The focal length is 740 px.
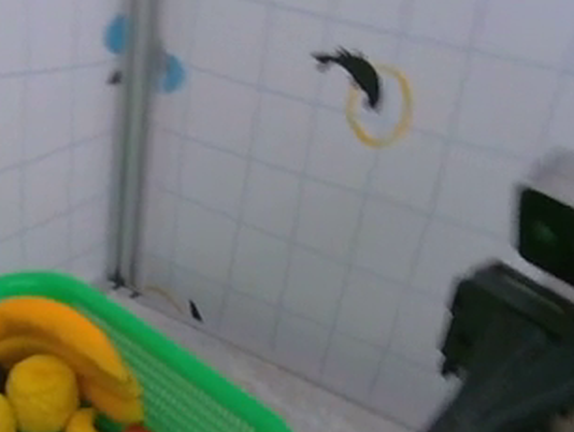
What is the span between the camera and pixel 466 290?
1.044 ft

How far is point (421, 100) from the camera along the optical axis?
0.752 meters

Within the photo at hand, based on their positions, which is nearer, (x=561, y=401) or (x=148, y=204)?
(x=561, y=401)

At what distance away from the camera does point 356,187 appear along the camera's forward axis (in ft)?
2.659

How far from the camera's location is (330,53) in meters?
0.779

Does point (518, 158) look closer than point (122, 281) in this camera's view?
Yes

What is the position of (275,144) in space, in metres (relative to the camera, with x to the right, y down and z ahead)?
(-0.015, -0.078, 0.838)

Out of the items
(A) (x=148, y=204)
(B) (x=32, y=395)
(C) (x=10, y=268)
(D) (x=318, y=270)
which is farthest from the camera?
(A) (x=148, y=204)

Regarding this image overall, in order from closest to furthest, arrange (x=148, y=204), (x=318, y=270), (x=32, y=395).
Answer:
(x=32, y=395) < (x=318, y=270) < (x=148, y=204)

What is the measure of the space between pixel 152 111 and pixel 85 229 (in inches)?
6.60

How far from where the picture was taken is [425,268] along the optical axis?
2.629ft

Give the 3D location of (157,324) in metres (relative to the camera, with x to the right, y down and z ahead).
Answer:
(-0.157, 0.131, 0.873)

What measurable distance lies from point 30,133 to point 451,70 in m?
0.428

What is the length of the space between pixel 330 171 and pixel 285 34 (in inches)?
5.94

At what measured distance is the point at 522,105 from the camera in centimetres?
71.3

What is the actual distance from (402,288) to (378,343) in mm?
77

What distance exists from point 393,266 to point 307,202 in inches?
4.67

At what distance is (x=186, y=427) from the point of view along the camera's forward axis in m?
0.645

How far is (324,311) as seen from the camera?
87.6cm

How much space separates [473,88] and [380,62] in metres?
0.094

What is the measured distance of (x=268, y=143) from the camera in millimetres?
841

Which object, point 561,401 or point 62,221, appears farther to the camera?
point 62,221

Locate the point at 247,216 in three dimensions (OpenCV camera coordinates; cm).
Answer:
(-4.8, 0.1, 88.4)
